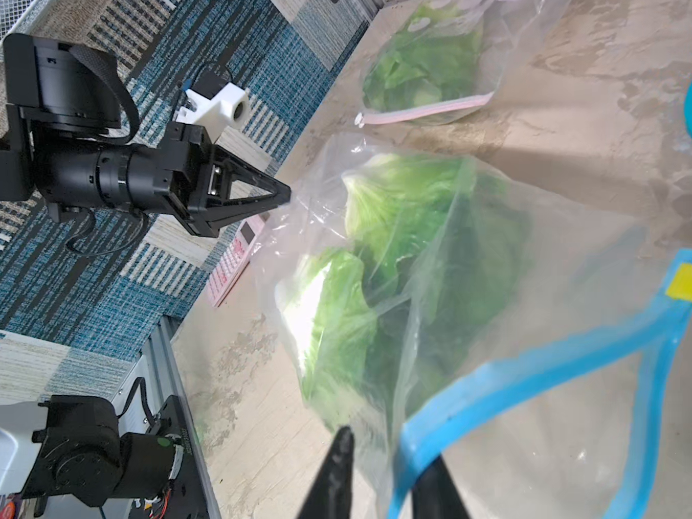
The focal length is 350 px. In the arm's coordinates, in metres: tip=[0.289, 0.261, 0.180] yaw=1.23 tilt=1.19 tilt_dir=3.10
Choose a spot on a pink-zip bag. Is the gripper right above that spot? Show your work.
Pink-zip bag: at (482, 21)
Where the gripper would land: (550, 488)
Gap right in the image ≈ 0.051 m (measured in the arm's xy plane; from this camera angle, the point appears left of the landing spot)
Gap up in the image ≈ 0.332 m
Image right, in the arm's axes = (cos(yaw), sin(yaw)) = (cos(1.23), sin(1.23)) = (0.334, 0.942)
Image up, in the arm's axes = (-sin(yaw), cos(yaw)) = (-0.942, 0.334)
Move = gap right × image right + gap up × image up = 0.051 × (0.334, 0.942) + 0.332 × (-0.942, 0.334) = (-0.296, 0.159) m
Target = tip + move = (0.289, 0.261) + (-0.296, 0.159) = (-0.007, 0.420) m
Distance to move = √((-0.296)² + 0.159²) = 0.336 m
Lined up (within 0.02 m)? 0.336 ≥ 0.02, so no
